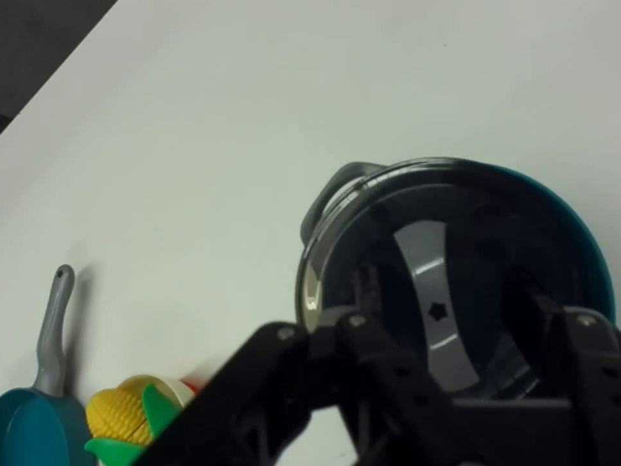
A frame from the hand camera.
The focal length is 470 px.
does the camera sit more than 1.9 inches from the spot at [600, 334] Yes
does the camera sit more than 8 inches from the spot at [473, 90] Yes
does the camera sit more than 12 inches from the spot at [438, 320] No
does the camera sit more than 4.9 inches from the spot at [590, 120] Yes
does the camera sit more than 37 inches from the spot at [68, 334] No
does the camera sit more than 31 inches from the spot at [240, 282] No
